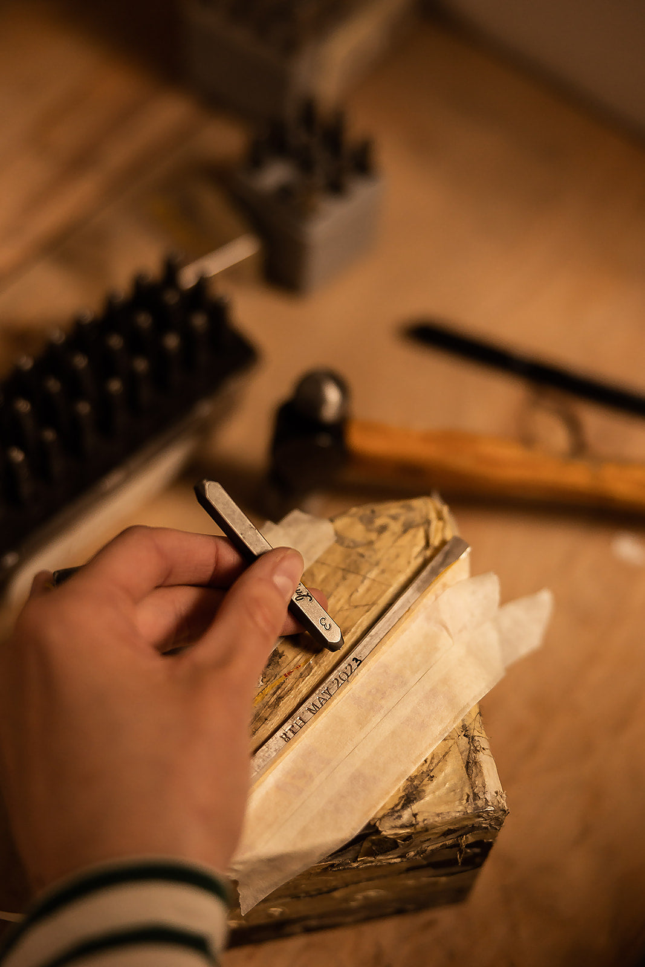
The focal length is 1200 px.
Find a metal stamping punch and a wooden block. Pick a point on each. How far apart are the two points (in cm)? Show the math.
Metal stamping punch: pixel (260, 546), depth ≈ 38.9 cm
Wooden block: pixel (431, 799), depth ≈ 37.0 cm
Difference across the image ≈ 9.3 cm
Depth difference = 38.9 - 37.0 = 1.9 cm
Total distance = √(difference across the image² + depth difference²) = √(9.3² + 1.9²) = 9.5 cm
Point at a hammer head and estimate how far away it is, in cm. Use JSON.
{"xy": [309, 436], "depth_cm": 48.9}
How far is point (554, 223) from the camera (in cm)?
64.8
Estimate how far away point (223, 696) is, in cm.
35.3
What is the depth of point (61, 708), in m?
0.35
